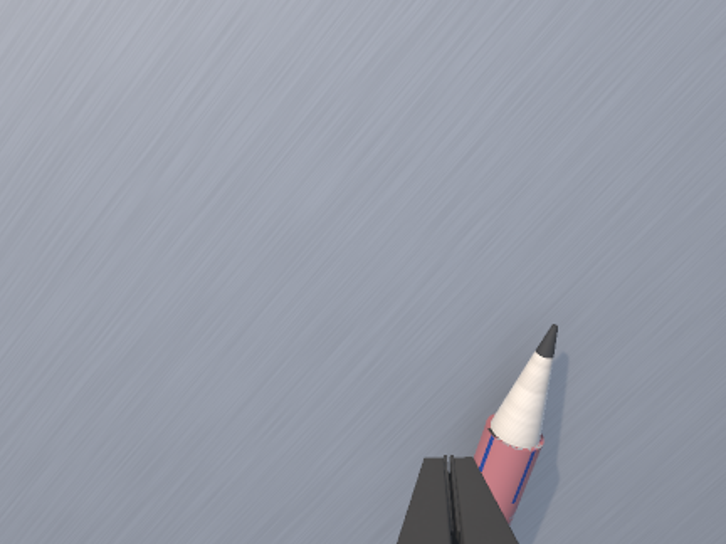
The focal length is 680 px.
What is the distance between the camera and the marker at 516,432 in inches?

7.3

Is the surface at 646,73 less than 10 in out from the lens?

Yes

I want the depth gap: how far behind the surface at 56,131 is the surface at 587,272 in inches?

1.4

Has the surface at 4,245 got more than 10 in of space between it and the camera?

No

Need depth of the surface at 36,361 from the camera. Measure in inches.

6.7

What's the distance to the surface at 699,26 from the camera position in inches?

6.2

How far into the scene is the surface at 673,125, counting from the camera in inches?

6.6

